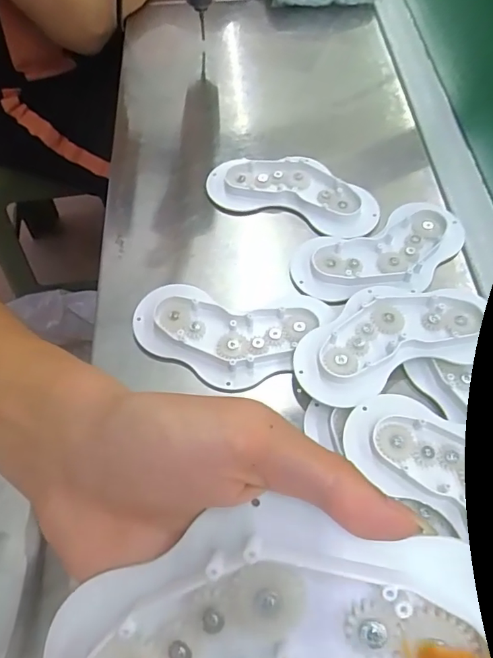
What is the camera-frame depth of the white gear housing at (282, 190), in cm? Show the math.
Opposite edges: (208, 174), (380, 215)
Actual span across the line of sight ≈ 15.7 cm
Span in pixels = sqrt((380 - 208)^2 + (215 - 174)^2) = 177 px
Focal length ≈ 490 px
Distance from the camera = focal length * actual span / span in pixels = 490 * 15.7 / 177 = 43.5 cm
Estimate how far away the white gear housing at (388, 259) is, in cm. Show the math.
Opposite edges: (297, 288), (462, 227)
Actual span across the line of sight ≈ 14.3 cm
Span in pixels = sqrt((462 - 297)^2 + (288 - 227)^2) = 176 px
Distance from the camera = focal length * actual span / span in pixels = 490 * 14.3 / 176 = 39.8 cm
